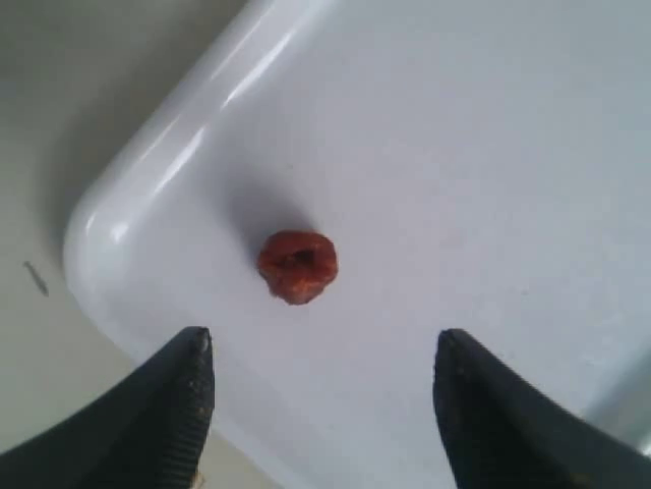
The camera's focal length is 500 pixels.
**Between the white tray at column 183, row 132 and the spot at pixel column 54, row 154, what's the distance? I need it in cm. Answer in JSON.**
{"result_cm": 4.7}

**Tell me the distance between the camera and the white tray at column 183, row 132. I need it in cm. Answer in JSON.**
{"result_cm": 16.7}

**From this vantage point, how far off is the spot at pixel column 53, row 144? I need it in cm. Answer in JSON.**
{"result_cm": 17.4}

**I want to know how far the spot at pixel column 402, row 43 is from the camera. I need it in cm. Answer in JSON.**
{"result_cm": 16.4}

